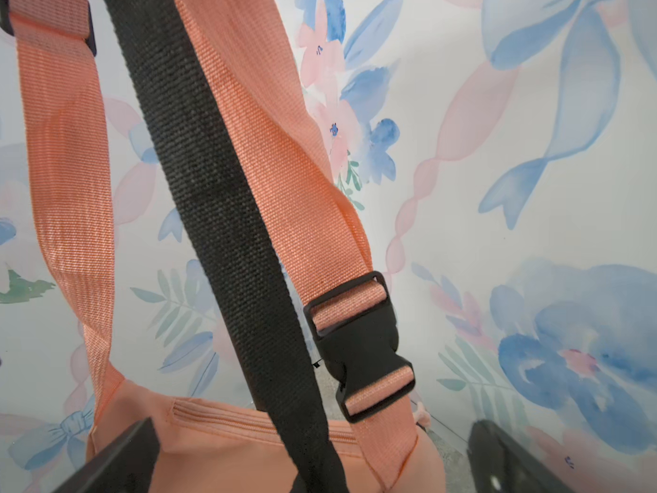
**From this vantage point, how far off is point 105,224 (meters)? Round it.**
Point 105,224 sits about 0.18 meters away.

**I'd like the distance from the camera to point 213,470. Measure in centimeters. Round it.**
Estimated at 24 centimeters.

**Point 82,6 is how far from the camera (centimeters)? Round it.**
Close to 15 centimeters.

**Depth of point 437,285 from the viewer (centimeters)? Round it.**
It's roughly 34 centimeters from the lens.

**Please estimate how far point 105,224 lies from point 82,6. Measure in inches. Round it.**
~4 inches

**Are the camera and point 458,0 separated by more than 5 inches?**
Yes

